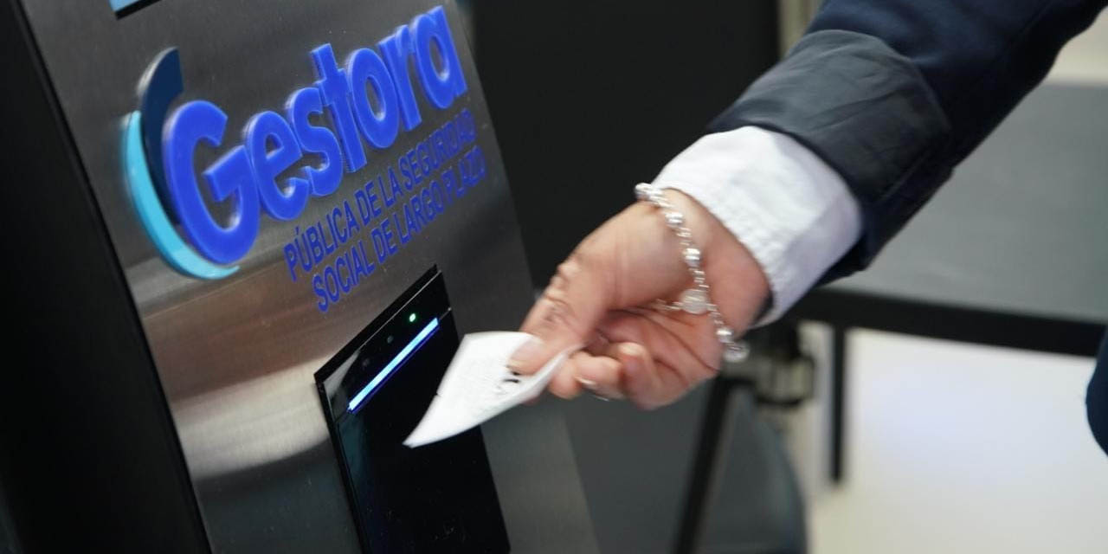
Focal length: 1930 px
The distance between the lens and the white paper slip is 29 inches.
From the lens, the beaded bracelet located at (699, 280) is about 32 inches away.
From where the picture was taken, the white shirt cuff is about 32 inches away.
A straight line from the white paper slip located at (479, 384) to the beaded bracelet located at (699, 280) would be 5 inches long.
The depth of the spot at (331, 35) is 29 inches.
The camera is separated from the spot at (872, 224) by 33 inches.
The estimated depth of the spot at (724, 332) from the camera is 33 inches.
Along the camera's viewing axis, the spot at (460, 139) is 32 inches out.
